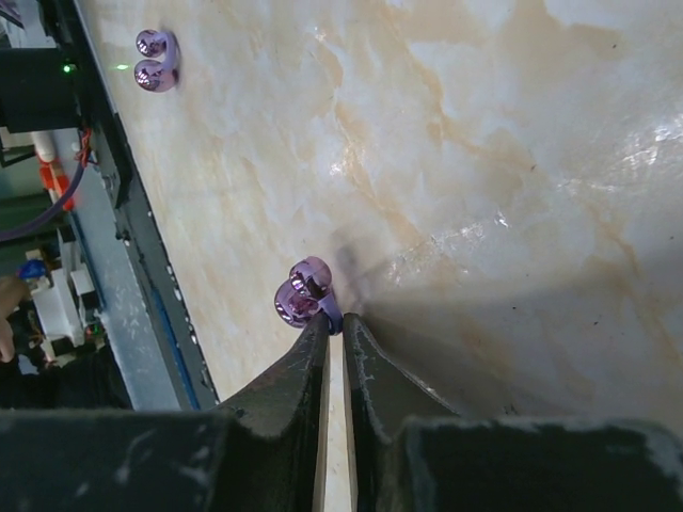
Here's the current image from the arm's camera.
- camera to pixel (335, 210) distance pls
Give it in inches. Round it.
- Approx. 6 in.
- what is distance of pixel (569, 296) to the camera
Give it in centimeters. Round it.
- Approx. 9 cm.
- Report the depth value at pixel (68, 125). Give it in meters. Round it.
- Approx. 0.39 m.
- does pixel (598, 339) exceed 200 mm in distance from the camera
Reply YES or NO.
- NO.
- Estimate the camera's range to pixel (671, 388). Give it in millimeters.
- Approx. 75 mm.
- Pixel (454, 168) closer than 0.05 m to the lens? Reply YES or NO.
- NO.
